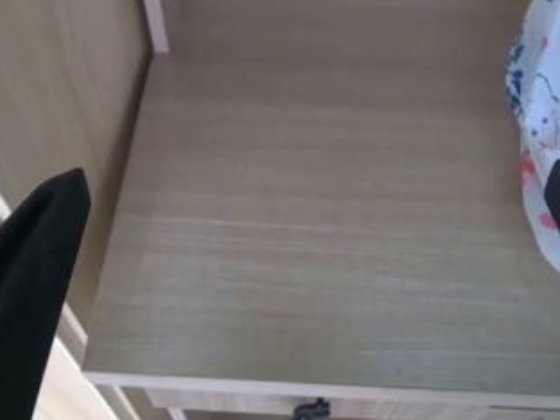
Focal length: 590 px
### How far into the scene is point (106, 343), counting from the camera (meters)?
I'd say 0.420 meters.

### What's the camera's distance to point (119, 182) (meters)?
Estimated at 0.536 meters.

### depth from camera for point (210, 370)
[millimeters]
Around 411 millimeters.

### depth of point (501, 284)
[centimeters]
Roughly 45.8 centimeters from the viewpoint.

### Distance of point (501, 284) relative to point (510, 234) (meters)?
Straight line: 0.048 meters.

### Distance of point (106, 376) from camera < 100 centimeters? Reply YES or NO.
YES.

